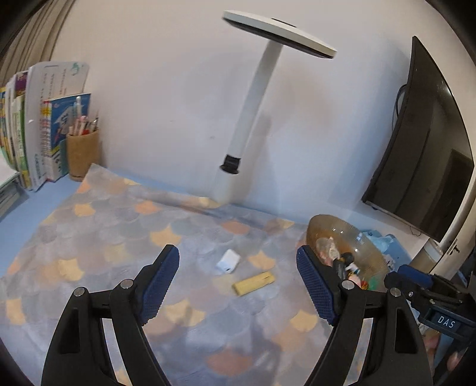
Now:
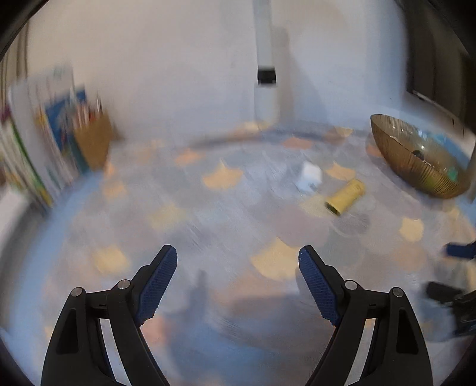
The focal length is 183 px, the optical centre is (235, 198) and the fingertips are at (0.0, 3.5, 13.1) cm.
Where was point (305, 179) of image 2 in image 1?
[224, 262]
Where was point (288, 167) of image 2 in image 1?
[215, 248]
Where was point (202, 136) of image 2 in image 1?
[163, 193]
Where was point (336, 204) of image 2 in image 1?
[240, 288]
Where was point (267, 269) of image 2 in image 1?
[174, 315]
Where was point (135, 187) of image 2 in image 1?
[99, 212]
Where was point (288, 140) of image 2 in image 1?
[228, 223]
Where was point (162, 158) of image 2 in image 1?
[128, 198]
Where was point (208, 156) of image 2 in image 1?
[162, 214]
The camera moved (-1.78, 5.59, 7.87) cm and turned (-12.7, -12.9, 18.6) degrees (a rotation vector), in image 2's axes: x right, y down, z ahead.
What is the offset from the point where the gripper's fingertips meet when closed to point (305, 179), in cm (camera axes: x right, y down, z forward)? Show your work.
In image 1: (224, 262)
Lens distortion: too large to triangulate
Depth ≈ 21.3 cm
Right of the camera ≈ 8.6 cm
Down from the camera ≈ -2.3 cm
From the fingertips = (right, down, depth) - fingertips = (8.6, -2.3, 21.3) - (0.0, 3.5, 13.1) = (8.6, -5.8, 8.2) cm
Between the fingers? no
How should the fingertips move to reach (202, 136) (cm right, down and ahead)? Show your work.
In image 1: (163, 193)
Lens distortion: too large to triangulate
Depth ≈ 31.0 cm
Right of the camera ≈ -6.0 cm
Down from the camera ≈ -11.2 cm
From the fingertips = (right, down, depth) - fingertips = (-6.0, -11.2, 31.0) - (0.0, 3.5, 13.1) = (-6.0, -14.7, 17.9) cm
Between the fingers? no
